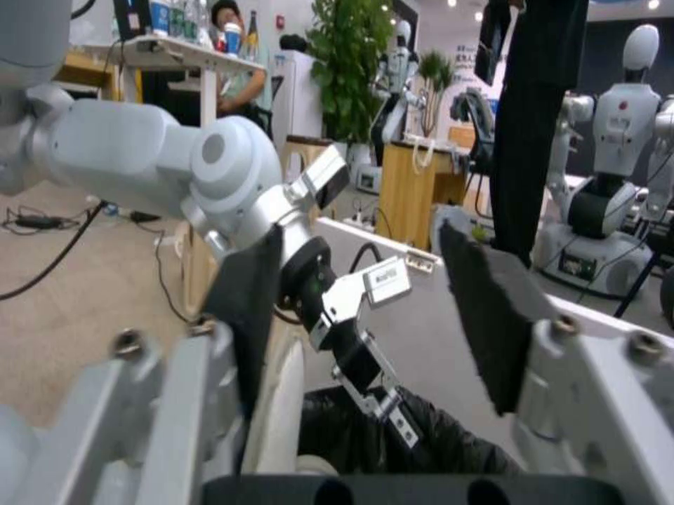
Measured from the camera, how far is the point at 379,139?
12.494 feet

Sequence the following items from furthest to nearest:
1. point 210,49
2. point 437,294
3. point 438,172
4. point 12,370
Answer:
point 438,172 > point 210,49 > point 12,370 > point 437,294

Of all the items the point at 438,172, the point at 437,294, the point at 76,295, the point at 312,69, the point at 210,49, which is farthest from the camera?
the point at 312,69

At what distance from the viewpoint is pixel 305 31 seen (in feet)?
11.777

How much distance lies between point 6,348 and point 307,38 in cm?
326.7

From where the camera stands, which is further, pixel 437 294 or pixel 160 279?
pixel 160 279

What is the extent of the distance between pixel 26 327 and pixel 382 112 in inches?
133.48

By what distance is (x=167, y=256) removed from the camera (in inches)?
64.81

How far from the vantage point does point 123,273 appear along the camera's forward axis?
144.1 cm

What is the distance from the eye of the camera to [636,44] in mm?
1945

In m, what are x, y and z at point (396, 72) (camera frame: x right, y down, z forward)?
(0.640, -1.500, 3.791)

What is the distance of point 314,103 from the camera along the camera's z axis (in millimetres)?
3610

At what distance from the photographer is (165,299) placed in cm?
128.9

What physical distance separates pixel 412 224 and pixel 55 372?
1753mm

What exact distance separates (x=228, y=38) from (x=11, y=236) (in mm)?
1297

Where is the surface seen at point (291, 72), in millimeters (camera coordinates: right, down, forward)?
(-473, -1342, 3390)

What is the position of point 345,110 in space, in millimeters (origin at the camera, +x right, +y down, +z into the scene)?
(68, -1124, 3603)

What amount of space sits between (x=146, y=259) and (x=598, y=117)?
2.572 meters

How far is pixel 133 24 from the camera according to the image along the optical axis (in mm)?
1614

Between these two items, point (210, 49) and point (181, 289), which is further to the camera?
point (210, 49)

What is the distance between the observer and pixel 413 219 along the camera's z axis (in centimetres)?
210.6

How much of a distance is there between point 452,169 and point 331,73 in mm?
1844

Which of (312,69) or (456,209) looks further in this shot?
(312,69)
